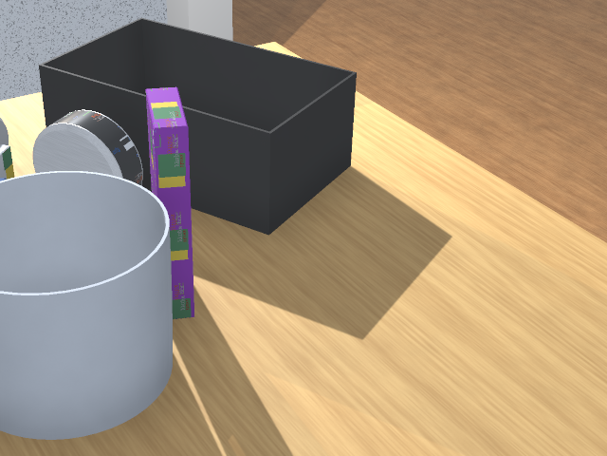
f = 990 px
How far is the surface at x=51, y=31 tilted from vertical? 0°
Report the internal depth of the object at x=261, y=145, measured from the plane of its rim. 8.7 cm
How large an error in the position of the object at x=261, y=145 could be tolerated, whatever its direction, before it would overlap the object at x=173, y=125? 7.5 cm
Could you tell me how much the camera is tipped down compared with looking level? 32°
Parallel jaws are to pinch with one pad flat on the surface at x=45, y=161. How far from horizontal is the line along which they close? 0°
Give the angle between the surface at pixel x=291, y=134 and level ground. 90°
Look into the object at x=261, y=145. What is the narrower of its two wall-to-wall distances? 13.3 cm
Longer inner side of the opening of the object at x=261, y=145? 22.5 cm
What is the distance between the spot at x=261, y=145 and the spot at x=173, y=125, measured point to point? 14.3 cm
